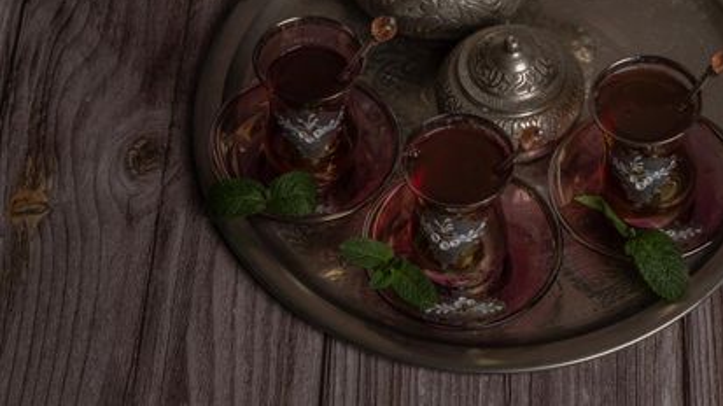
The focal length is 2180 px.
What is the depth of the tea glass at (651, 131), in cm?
121.6
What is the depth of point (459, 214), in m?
1.18
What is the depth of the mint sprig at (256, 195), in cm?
122.5
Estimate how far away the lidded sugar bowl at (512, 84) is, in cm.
124.8
